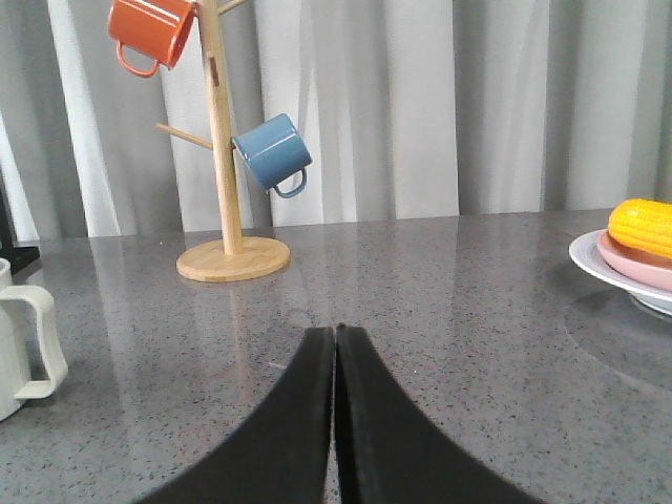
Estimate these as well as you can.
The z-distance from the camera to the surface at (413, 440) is 71 mm.
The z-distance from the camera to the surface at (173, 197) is 789 mm.
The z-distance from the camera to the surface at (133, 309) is 504 mm.
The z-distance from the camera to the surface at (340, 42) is 705 mm.
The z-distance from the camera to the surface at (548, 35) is 700 mm.
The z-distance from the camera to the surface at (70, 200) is 779 mm.
